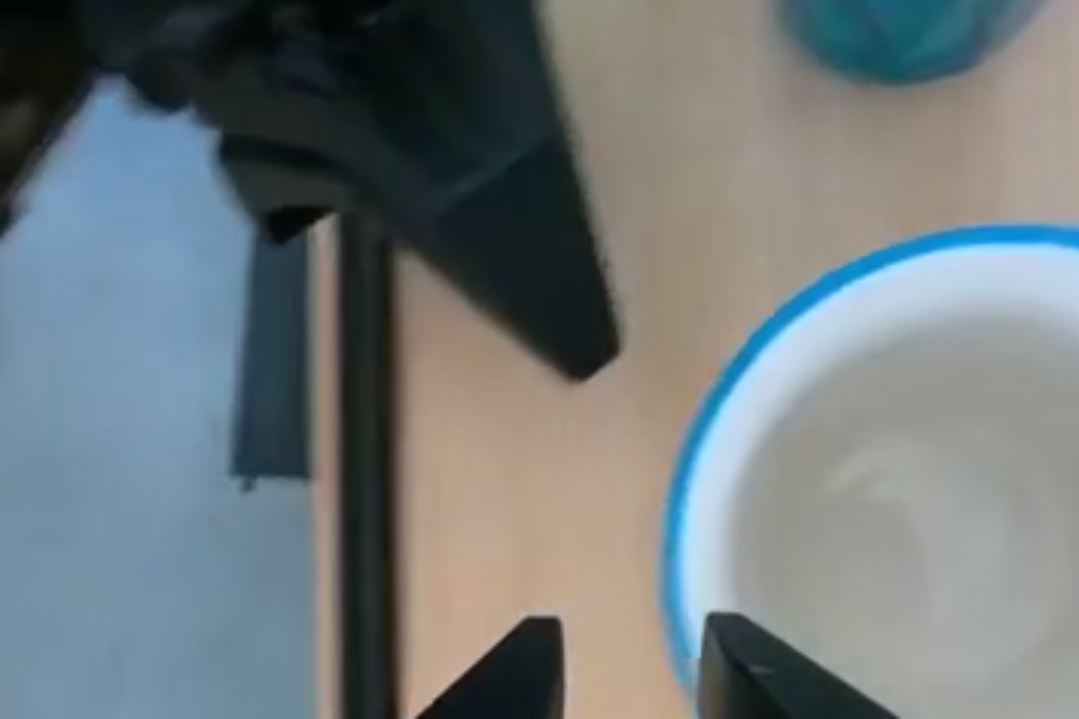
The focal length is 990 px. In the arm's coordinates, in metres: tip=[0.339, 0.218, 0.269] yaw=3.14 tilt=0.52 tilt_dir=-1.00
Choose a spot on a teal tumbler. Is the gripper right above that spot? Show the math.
Teal tumbler: pixel (885, 31)
Where the gripper would land: (748, 609)
Offset right in the picture ≈ 0.035 m
Offset up in the picture ≈ 0.133 m
Picture right, in the arm's axes = (cos(yaw), sin(yaw)) = (cos(3.14), sin(3.14)) = (-1.000, 0.002)
Picture up, in the arm's axes = (-sin(yaw), cos(yaw)) = (-0.002, -1.000)
Move = offset right * picture right + offset up * picture up = 0.035 * (-1.000, 0.002) + 0.133 * (-0.002, -1.000) = (-0.035, -0.133) m
Goal = tip + move = (0.339, 0.218) + (-0.035, -0.133) = (0.304, 0.085) m
Distance to move = sqrt((-0.035)^2 + (-0.133)^2) = 0.138 m
Lined up (within 0.02 m)? 0.138 >= 0.02, so no
